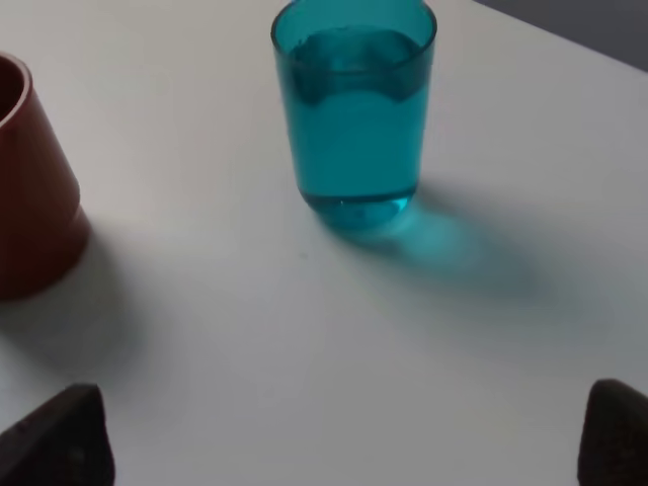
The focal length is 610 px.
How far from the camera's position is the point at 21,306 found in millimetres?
295

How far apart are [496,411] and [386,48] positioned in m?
0.17

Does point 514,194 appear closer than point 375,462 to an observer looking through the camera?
No

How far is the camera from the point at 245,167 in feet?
1.16

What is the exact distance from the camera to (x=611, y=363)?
10.48 inches

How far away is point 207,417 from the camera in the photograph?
255 millimetres

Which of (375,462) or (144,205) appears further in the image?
(144,205)

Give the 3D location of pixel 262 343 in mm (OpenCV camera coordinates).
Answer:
(-28, 44, 276)

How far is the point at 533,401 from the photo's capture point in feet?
0.84

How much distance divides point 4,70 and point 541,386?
0.27m

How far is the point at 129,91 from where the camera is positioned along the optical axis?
40.1 centimetres

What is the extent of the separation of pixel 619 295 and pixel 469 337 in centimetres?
7.6

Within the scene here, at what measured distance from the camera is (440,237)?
1.033 feet

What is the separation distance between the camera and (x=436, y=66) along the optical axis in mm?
408

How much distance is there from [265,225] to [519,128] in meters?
0.16

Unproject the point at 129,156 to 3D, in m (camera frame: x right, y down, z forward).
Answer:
(-0.115, -0.051, 0.362)

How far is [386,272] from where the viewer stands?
300mm

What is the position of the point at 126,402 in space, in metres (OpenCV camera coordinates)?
(-0.084, 0.066, 0.261)

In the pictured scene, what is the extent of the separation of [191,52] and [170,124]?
0.249ft

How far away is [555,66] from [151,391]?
316mm
